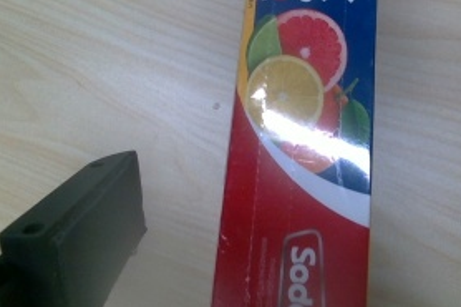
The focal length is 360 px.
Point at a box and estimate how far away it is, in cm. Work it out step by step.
Position in the image: (291, 274)
Endpoints: (230, 141), (369, 147)
Apparent size = √((369 − 230)² + (147 − 141)²) = 139 px
Real size ≈ 4.8 cm
Depth = focal length × real size ÷ apparent size = 360 × 4.8 ÷ 139 = 12.4 cm
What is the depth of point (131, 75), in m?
0.19
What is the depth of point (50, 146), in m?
0.19
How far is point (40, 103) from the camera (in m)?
0.20
